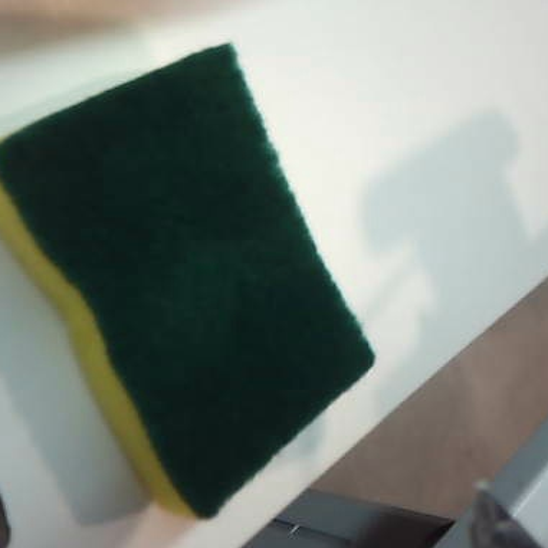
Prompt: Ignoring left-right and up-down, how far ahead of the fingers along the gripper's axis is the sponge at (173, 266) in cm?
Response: About 7.3 cm

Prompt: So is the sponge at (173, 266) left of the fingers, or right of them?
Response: Left

